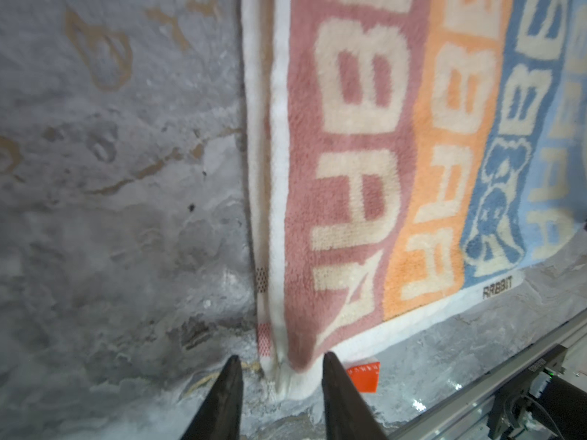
**Which object, pixel (347, 24) or pixel (474, 166), has more distance to the camera?**
Pixel (474, 166).

**The orange tag located at (363, 375) is how far from the camera? Roughly is fine.**
14 centimeters.

**Pixel (361, 414) is less than 4 centimeters from camera, true? Return a boolean.**
False

**Can you tell me which is farther away, pixel (386, 355) or pixel (382, 234)?**
Pixel (386, 355).

**How far away does pixel (176, 208) sit from the point where this was shot? Roughly is fine.**
8 centimeters.

**Need depth of pixel (328, 238) from the camera. Roughly is fine.**
10 centimeters.

